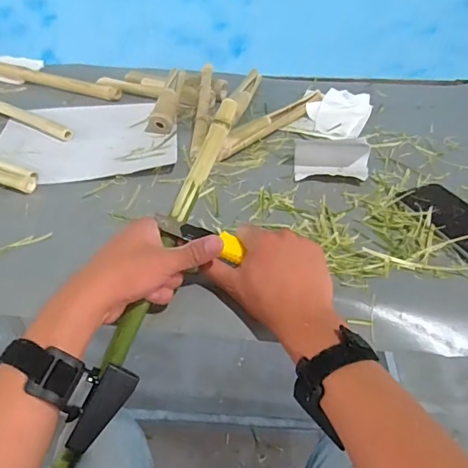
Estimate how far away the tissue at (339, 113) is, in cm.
76.1
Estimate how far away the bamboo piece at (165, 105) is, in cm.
75.6
